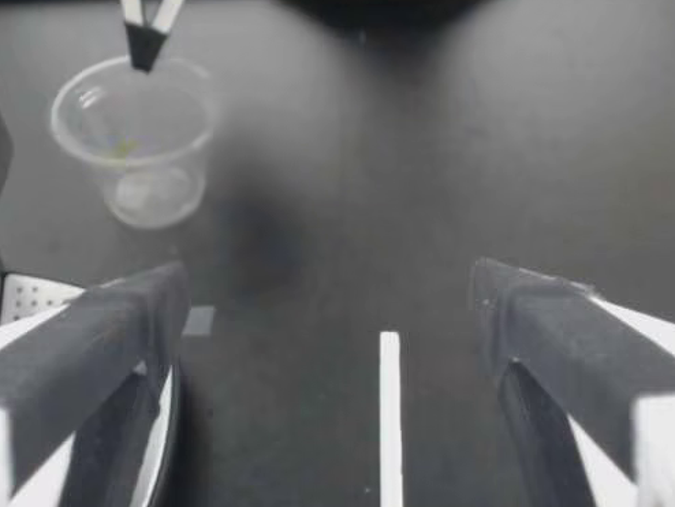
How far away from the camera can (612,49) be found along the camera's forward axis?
57.7 cm

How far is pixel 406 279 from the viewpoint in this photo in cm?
47.6

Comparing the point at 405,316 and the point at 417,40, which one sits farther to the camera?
the point at 417,40

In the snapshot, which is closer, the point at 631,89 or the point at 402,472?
the point at 402,472

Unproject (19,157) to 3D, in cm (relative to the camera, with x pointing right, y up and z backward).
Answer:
(-20.3, 6.1, -55.5)

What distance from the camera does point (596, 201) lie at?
49.9 centimetres

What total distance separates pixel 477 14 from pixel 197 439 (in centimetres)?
35.7

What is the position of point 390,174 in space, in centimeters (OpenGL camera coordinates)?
(3.1, 4.8, -52.3)

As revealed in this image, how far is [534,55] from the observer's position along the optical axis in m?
0.578

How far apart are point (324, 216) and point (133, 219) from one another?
11.3cm

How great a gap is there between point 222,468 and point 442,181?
21.1 centimetres

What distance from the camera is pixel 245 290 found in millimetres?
479

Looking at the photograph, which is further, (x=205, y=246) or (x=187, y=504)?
(x=205, y=246)

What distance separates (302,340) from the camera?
0.457m

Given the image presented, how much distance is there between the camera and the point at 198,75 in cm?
50.0

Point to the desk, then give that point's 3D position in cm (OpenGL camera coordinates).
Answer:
[410, 189], at (4.3, 3.8, -51.4)

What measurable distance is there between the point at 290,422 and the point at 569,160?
231 millimetres

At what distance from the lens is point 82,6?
0.646 m
